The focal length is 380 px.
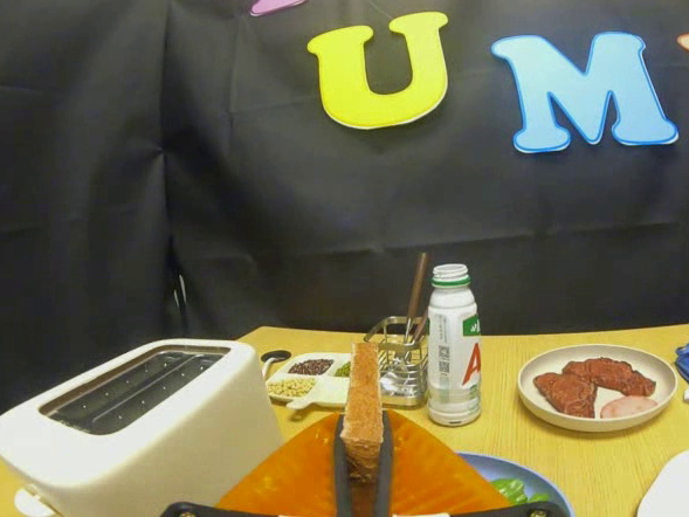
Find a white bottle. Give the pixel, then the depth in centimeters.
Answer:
(452, 346), 38.1 centimeters

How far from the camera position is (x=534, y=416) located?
0.379 meters

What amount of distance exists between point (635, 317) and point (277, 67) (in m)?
1.061

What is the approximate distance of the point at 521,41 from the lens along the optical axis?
0.624 m

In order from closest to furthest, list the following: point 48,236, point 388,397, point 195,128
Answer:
point 388,397, point 48,236, point 195,128

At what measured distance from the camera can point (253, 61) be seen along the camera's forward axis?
87.8 centimetres

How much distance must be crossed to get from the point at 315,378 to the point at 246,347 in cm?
28.0

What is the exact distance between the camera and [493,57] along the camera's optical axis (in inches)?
26.04

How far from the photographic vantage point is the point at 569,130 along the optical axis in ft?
2.036

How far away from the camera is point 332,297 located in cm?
85.9

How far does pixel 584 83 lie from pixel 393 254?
586 millimetres

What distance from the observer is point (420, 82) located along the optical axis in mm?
729

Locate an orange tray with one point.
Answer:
(293,477)

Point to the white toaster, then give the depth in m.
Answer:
(136, 438), 0.158 m

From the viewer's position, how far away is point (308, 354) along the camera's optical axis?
0.631 meters

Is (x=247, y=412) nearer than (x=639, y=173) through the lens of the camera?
Yes

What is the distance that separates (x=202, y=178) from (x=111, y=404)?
0.864m

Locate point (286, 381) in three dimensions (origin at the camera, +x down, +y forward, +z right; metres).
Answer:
(0.208, 0.535, -0.088)

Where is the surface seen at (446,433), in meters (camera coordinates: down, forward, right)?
(0.231, 0.388, 0.115)

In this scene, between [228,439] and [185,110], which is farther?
[185,110]
